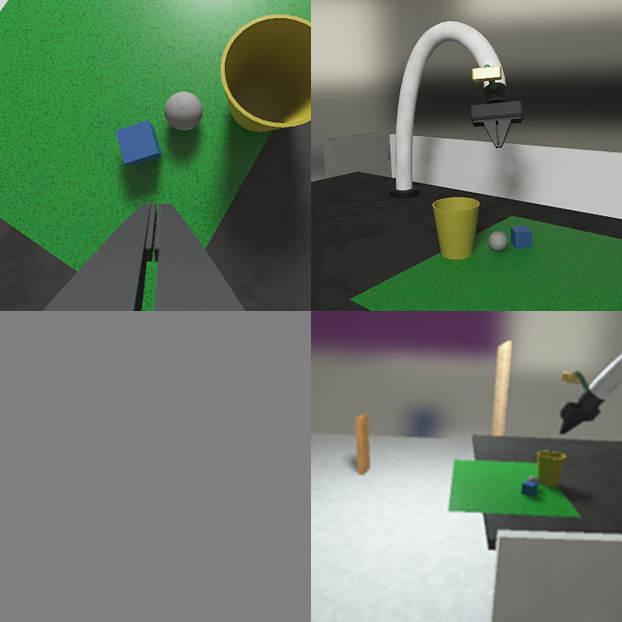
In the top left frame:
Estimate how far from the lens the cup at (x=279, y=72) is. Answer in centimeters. It's about 30.1 cm away.
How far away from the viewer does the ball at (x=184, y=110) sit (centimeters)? I'd say 29.6 cm.
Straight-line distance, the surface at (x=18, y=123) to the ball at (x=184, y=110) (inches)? I'd say 7.7 in.
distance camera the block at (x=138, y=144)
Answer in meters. About 0.306 m.
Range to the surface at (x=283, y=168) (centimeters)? Close to 31.4 cm.
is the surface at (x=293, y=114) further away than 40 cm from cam No
